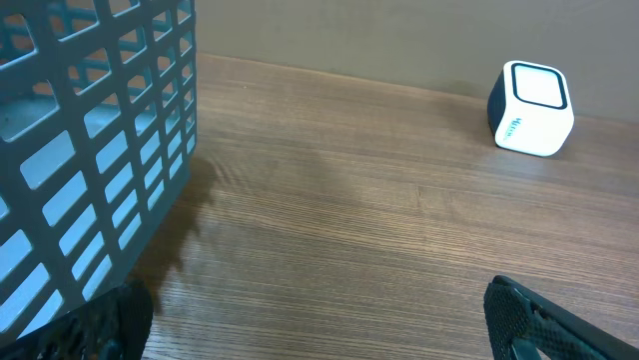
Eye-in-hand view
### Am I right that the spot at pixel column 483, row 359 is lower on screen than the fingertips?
yes

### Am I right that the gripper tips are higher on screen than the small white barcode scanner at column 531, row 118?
no

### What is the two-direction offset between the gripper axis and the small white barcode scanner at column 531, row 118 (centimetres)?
right: 27.9, then down: 4.1

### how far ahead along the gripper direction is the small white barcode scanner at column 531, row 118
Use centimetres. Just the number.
34.7

